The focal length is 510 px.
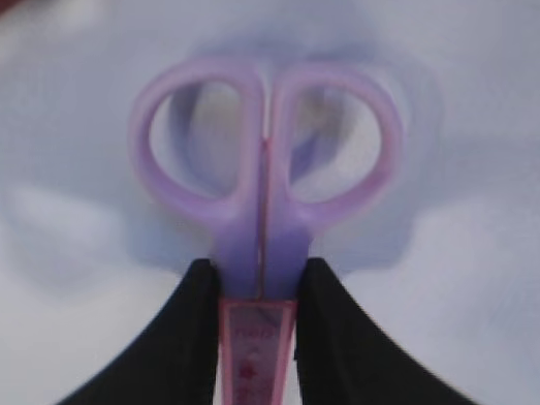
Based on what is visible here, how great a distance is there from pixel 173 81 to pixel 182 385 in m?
0.058

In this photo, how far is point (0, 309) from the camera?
135 millimetres

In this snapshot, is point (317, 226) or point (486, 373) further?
point (486, 373)

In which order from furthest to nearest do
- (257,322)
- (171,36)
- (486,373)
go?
(486,373) > (257,322) > (171,36)

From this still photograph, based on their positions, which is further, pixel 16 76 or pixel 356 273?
pixel 356 273

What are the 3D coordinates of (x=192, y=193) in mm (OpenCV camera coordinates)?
(-17, -2, 113)

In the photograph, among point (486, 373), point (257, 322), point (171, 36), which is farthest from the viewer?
point (486, 373)

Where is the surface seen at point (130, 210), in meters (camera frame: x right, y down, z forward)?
(-0.033, 0.002, 0.119)

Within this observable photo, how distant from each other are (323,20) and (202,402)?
0.244ft

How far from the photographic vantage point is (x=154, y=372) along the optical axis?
7.5cm

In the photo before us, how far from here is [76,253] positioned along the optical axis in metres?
0.126

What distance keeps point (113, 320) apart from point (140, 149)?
0.053 meters

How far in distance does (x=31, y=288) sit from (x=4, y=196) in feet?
0.088

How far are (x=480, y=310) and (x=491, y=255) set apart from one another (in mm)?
17

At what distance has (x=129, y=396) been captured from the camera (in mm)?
69

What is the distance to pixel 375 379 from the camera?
7.4cm

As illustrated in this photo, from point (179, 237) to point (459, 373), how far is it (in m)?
0.085

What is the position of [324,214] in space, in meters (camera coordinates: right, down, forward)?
(0.012, 0.003, 0.113)

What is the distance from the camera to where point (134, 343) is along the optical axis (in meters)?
0.083

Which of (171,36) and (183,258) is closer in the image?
(171,36)

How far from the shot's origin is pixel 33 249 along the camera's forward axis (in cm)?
12.5

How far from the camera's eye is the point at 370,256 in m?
0.125

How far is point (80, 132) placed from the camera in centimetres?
11.0
